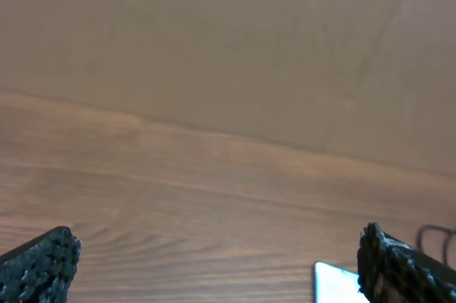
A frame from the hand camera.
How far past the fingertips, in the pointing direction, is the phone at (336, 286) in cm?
17.5 centimeters
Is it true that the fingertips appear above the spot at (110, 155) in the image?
no
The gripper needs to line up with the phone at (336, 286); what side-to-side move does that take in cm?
14.0 centimeters to the right
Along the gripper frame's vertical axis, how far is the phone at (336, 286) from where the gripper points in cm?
24.9 centimeters down
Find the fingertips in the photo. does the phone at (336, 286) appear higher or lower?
lower
